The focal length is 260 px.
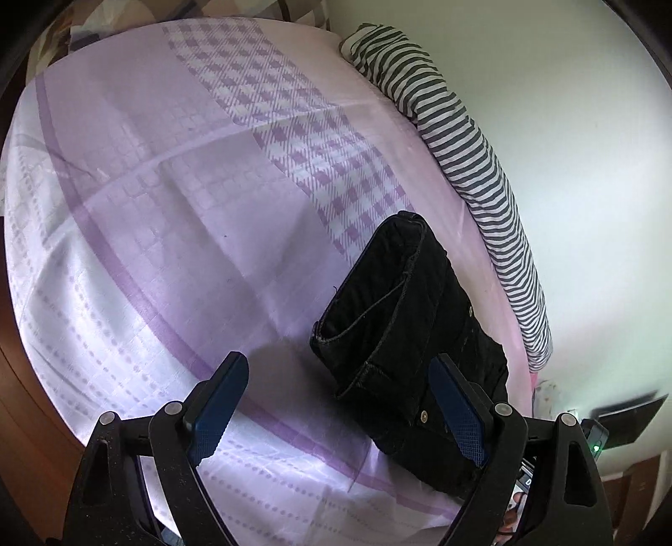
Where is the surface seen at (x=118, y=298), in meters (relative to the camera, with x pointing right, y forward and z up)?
(-0.107, 0.095, -0.007)

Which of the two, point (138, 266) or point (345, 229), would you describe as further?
point (345, 229)

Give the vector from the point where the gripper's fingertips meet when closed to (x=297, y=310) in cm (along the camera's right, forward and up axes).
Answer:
(-2.4, 3.5, 1.8)

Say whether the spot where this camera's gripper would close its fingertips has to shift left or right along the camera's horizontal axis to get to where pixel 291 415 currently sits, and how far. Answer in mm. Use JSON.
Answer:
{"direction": "left", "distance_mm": 26}

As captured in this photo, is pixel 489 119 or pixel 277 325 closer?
pixel 277 325

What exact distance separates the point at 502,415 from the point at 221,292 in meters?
0.141

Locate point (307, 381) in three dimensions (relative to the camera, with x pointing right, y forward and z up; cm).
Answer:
(-1.8, 15.7, -6.1)

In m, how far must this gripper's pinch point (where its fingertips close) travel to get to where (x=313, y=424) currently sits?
0.059

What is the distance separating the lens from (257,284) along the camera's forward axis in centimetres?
15.1

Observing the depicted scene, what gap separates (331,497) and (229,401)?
126 mm

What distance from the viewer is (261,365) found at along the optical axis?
0.139m

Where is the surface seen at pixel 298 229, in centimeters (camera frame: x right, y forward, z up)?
(-2.6, 18.2, 3.9)

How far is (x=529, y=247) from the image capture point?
0.537m

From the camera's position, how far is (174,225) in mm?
123

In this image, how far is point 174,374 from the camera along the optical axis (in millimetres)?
106

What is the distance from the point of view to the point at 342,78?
0.303 metres

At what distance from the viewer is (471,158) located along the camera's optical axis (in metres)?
0.390

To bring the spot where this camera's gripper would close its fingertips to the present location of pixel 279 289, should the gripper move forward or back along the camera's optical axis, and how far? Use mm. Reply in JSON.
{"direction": "forward", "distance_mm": 30}

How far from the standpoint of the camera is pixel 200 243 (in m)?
0.131

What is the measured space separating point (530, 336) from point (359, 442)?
2.158 ft

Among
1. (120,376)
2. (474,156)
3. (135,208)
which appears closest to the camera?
(120,376)

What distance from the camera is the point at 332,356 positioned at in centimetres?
14.9

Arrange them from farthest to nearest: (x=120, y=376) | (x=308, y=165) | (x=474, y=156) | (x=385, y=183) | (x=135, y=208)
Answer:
1. (x=474, y=156)
2. (x=385, y=183)
3. (x=308, y=165)
4. (x=135, y=208)
5. (x=120, y=376)

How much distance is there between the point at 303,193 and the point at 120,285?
0.476 feet

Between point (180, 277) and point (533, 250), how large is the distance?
77.9 centimetres

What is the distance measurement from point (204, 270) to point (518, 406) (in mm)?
720

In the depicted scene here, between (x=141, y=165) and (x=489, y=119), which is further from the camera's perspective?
(x=489, y=119)
